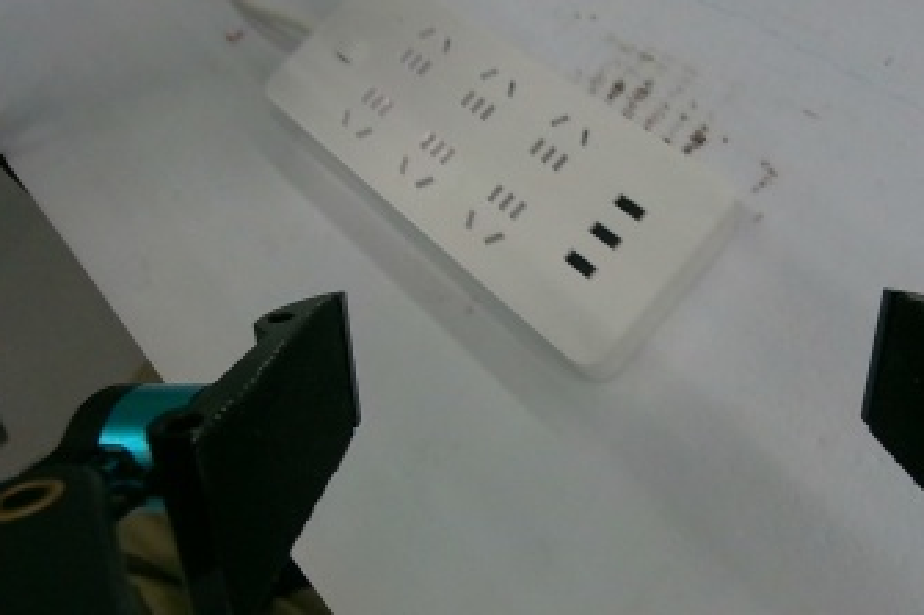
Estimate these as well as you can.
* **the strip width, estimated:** 3.3 inches
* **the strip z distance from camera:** 9.4 inches
